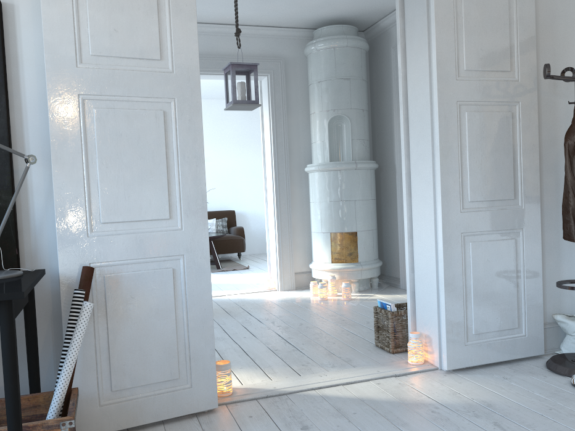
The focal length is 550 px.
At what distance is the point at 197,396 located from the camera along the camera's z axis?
2.55 m

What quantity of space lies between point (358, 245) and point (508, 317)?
2.51 meters

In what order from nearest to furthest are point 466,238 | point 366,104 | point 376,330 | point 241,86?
point 466,238, point 376,330, point 241,86, point 366,104

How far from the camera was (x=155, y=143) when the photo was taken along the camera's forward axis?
2455 millimetres

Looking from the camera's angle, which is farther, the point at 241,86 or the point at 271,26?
the point at 271,26

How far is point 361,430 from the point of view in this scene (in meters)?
2.33

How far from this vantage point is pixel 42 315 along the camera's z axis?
2.42 metres

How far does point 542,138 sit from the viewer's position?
328 centimetres

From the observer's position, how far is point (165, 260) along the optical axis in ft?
8.15

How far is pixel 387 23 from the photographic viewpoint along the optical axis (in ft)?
18.7

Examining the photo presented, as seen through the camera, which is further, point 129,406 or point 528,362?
point 528,362

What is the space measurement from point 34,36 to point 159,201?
897 millimetres

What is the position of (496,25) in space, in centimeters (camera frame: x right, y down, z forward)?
(116, -105, 306)

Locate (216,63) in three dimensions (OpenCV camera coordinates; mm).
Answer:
(-734, -1569, 5646)

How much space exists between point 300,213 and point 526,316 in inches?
125

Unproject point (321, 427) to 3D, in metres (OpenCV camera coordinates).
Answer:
(0.15, 0.93, 2.38)

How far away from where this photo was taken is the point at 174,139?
250 centimetres

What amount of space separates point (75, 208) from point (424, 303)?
199 cm

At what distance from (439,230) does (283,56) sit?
3.56m

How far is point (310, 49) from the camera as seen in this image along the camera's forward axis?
5656 millimetres

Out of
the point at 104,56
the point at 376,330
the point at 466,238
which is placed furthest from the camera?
the point at 376,330

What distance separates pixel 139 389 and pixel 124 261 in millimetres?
581

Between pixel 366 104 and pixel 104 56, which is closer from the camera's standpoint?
pixel 104 56
